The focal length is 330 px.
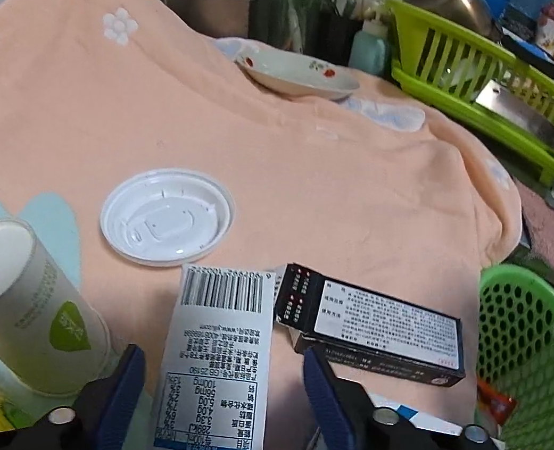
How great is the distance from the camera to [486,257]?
32.1 cm

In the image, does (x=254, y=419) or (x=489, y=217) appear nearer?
(x=254, y=419)

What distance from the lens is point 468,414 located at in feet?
0.54

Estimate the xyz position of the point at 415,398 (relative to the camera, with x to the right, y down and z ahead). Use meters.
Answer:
(0.090, 0.101, 0.169)

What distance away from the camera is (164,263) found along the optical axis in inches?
7.86

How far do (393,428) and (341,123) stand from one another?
1.181ft

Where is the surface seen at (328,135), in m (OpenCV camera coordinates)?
(0.059, -0.100, 0.356)

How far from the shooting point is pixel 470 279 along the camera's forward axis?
0.806ft

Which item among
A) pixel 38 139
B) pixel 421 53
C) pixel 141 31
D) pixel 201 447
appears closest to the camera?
pixel 201 447

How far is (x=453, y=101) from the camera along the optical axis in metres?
0.43

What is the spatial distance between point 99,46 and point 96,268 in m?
0.25

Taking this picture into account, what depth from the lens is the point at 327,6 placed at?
0.53m

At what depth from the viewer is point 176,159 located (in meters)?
0.29

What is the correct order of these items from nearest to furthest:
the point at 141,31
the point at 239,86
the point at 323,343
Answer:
the point at 323,343 < the point at 141,31 < the point at 239,86

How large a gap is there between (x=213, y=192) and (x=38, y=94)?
0.22 m

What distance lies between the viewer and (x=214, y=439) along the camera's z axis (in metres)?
0.09

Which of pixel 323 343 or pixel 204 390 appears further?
pixel 323 343

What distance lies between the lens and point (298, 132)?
1.133 feet

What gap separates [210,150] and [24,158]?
186mm

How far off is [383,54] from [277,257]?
1.551 feet

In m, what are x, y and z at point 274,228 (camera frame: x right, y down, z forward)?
(-0.002, 0.003, 0.245)

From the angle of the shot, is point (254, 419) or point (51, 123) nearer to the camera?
point (254, 419)

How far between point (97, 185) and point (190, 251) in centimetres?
11.8
